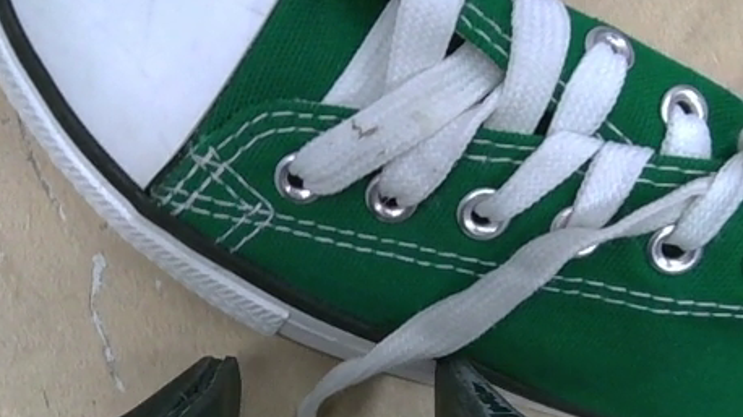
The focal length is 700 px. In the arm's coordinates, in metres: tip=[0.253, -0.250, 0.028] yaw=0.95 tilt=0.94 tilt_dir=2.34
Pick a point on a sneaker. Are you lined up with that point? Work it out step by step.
Sneaker: pixel (401, 156)
Spot straight below the gripper: (332, 373)
Error right in the image: about 0.006 m
Error up in the image: about 0.040 m
Image right, in the arm's axes = (cos(yaw), sin(yaw)) = (cos(0.95), sin(0.95)) = (0.582, 0.813)
Image up, in the arm's axes = (-sin(yaw), cos(yaw)) = (-0.813, 0.582)
Move = error right * image right + error up * image up = 0.006 * (0.582, 0.813) + 0.040 * (-0.813, 0.582) = (-0.029, 0.028) m
Goal = tip + move = (0.253, -0.250) + (-0.029, 0.028) = (0.224, -0.222) m
Length of the move = sqrt((-0.029)^2 + 0.028^2) = 0.040 m
Lined up (within 0.02 m)? 0.040 >= 0.02, so no
